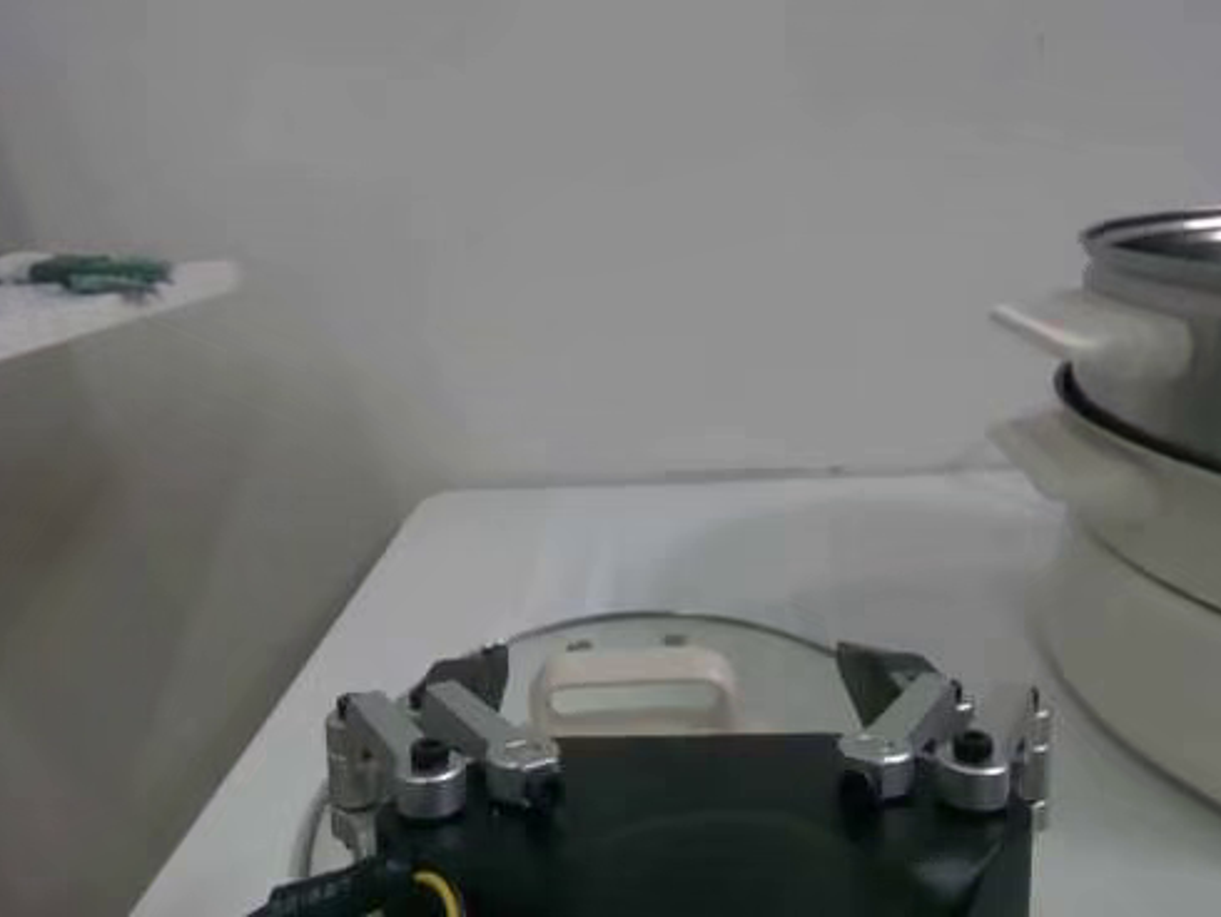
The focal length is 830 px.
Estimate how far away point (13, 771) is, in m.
0.86
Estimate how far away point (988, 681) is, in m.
0.42
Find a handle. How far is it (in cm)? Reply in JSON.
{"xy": [1127, 342], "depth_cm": 30.3}
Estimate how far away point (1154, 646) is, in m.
0.33
